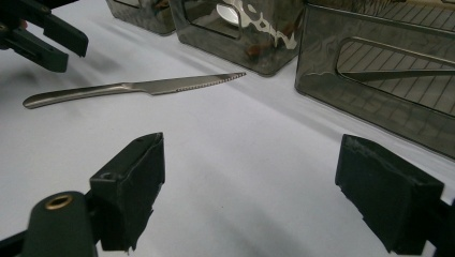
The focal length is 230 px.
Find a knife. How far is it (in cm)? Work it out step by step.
Pixel: (163, 87)
Endpoints: (23, 101), (238, 77)
Apparent span = sqrt((238 - 23)**2 + (101 - 77)**2) = 216 px
Physical span ~ 22.8 cm
Depth = focal length * physical span / apparent span = 230 * 22.8 / 216 = 24.3 cm
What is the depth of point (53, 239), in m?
0.05
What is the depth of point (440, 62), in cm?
12.6
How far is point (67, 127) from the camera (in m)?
0.22
